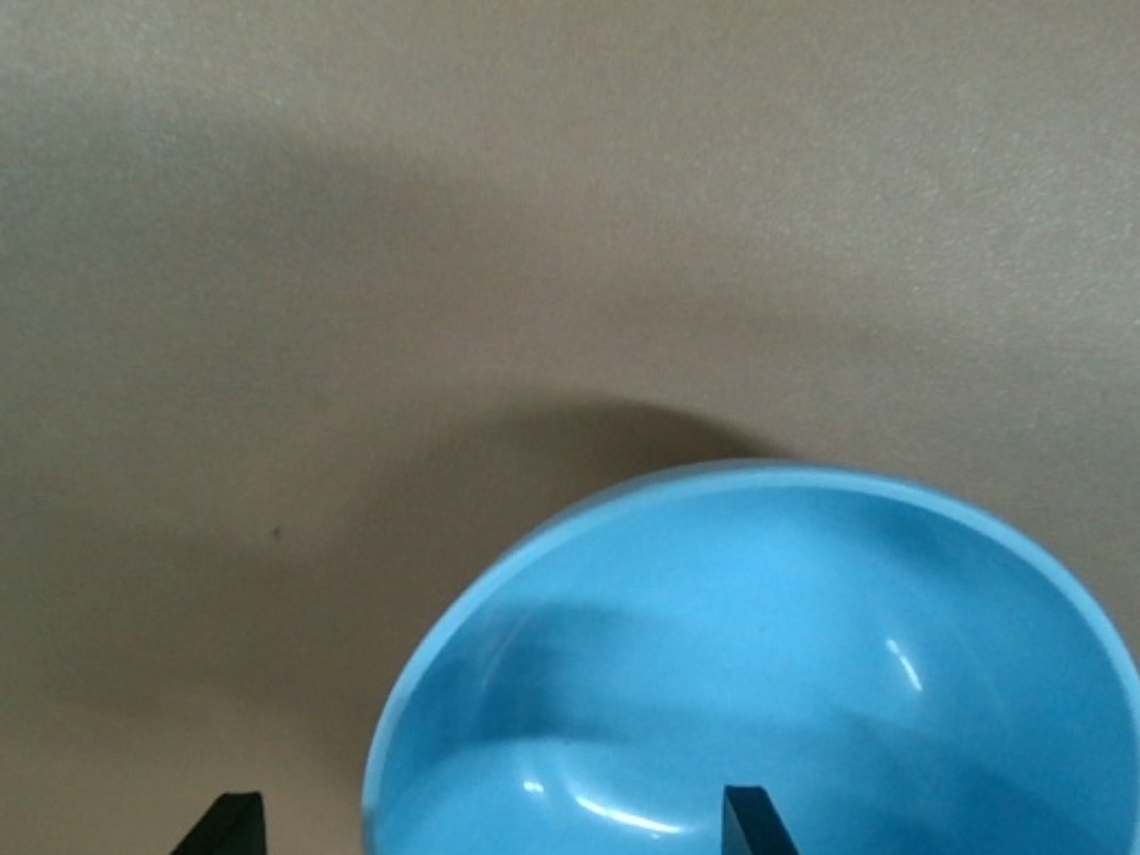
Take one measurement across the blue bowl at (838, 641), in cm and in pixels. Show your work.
True size ≈ 12.6 cm
Edge pixels: (366, 785), (1134, 672)
Size in pixels = √((1134 − 366)² + (785 − 672)²) = 776 px
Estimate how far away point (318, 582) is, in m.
0.19
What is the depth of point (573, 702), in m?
0.19
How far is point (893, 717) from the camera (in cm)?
18.5
